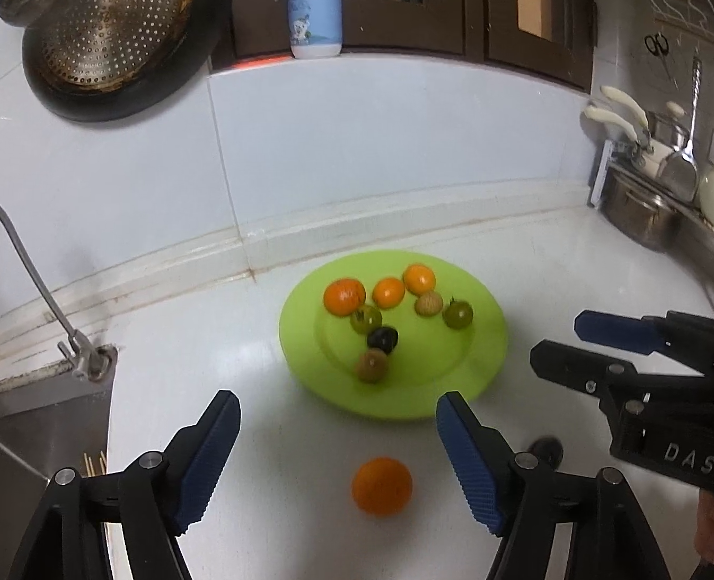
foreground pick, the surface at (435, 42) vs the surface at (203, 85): The surface at (203, 85)
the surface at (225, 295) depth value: 358 millimetres
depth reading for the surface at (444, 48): 368 millimetres
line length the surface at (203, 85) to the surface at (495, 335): 372 millimetres
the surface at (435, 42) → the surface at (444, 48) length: 19 millimetres
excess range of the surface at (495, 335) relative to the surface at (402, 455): 67 millimetres
